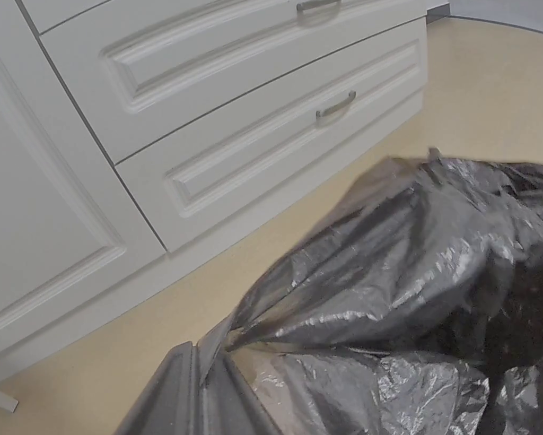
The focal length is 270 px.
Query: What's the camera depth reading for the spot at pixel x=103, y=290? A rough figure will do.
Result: about 384 millimetres
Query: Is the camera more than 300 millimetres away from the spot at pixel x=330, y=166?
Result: yes
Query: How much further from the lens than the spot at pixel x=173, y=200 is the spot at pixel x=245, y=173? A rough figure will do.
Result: about 66 millimetres
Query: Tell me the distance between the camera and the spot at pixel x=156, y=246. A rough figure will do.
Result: about 410 millimetres
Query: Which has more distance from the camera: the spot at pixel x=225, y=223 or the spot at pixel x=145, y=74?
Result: the spot at pixel x=225, y=223
